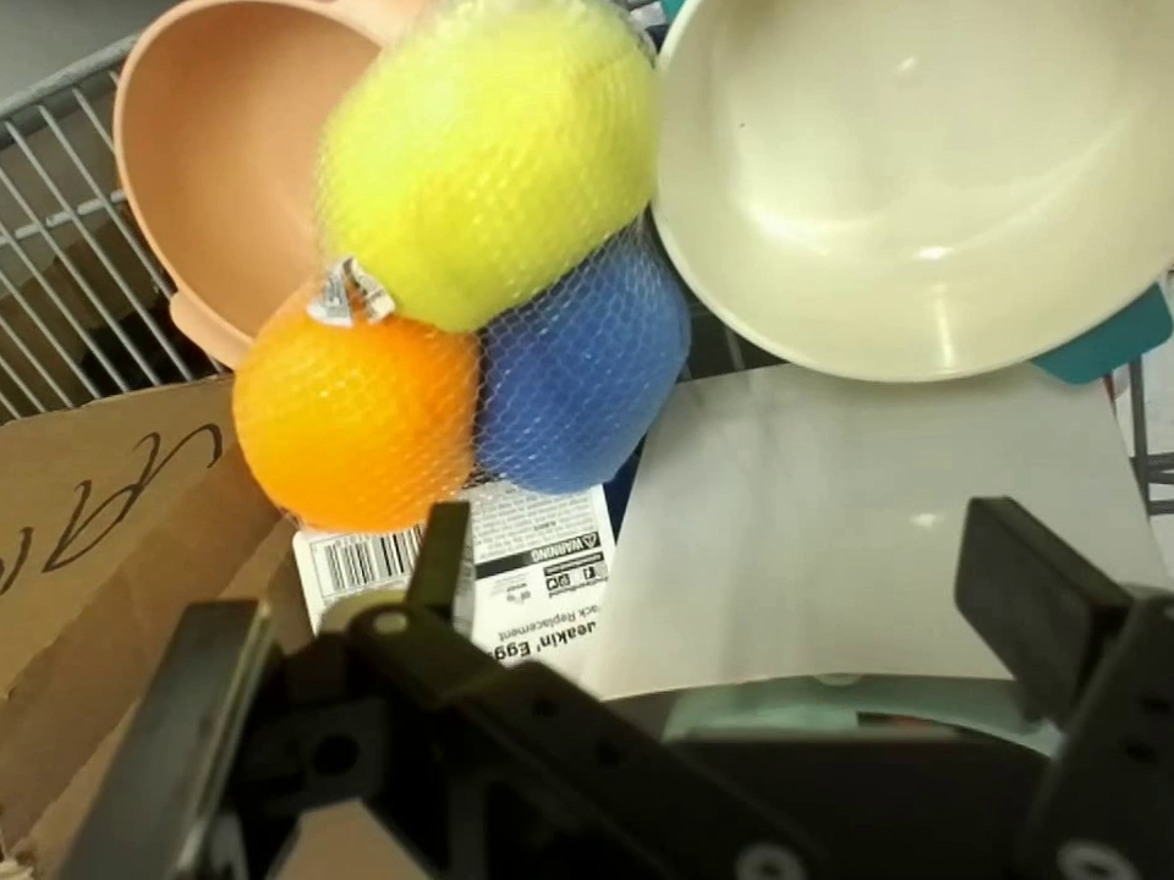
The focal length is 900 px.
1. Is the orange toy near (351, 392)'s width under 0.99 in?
No
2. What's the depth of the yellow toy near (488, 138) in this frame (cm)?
I'd estimate 18.3 cm.
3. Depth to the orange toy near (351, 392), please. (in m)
About 0.218 m.
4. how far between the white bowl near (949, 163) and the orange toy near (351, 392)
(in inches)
The distance is about 6.5 in.
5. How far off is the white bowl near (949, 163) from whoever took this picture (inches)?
About 9.2 in.
